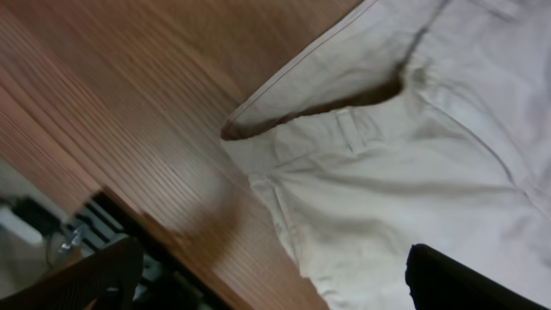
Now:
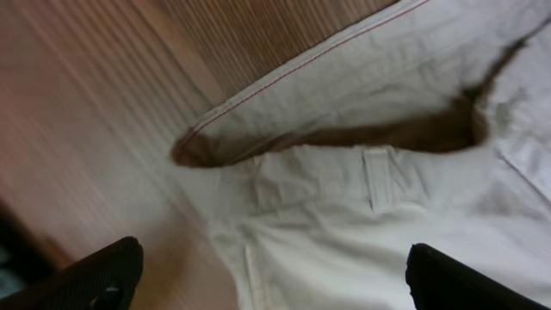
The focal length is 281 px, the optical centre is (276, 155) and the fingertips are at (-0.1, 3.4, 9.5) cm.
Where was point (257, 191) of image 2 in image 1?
[276, 151]
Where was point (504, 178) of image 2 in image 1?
[433, 116]
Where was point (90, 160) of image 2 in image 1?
[166, 154]
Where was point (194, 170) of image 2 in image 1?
[236, 141]
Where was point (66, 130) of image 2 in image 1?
[149, 136]
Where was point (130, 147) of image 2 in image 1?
[190, 141]
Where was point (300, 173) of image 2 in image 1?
[302, 135]
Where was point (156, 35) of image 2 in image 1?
[198, 66]
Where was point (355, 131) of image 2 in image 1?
[333, 103]
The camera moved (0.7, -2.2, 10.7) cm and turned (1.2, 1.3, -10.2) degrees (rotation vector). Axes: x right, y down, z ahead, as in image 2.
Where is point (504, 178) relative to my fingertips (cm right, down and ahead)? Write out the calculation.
Same point in image 1: (433, 116)
Lens distortion: small
With the camera's turn undone = (433, 116) rotated by (-1.2, -1.3, 10.2) degrees = (428, 150)
Shift in x = 428 − 504 = -76 px
Pixels from centre = 428 − 276 = 152 px
Depth = (focal length × move right − pixels from centre × move ahead) / shift = (281 × 0.7 − 152 × 10.7) / (-76) = (196.7 − 1626.4) / (-76) = -1429.7 / (-76) = 18.8 cm
Right of the camera ≈ 15.5 cm
Down from the camera ≈ 1.6 cm
From the fingertips = (right, down, depth) − fingertips = (15.5, 1.6, 18.8) − (-0.1, 3.4, 9.5) = (15.6, -1.8, 9.3) cm
Between the fingers? no
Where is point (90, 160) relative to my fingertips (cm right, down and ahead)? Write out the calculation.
Same point in image 1: (166, 154)
Lens distortion: small
With the camera's turn undone = (166, 154) rotated by (-1.2, -1.3, 10.2) degrees = (160, 140)
Shift in x = 160 − 90 = 70 px
Pixels from centre = 160 − 276 = -116 px
Depth = (focal length × move right − pixels from centre × move ahead) / shift = (281 × 0.7 − (-116) × 10.7) / 70 = (196.7 − (-1241.2)) / 70 = 1437.9 / 70 = 20.5 cm
Right of the camera ≈ -13.7 cm
Down from the camera ≈ 0.4 cm
From the fingertips = (right, down, depth) − fingertips = (-13.7, 0.4, 20.5) − (-0.1, 3.4, 9.5) = (-13.6, -3.0, 11.0) cm
Between the fingers? no
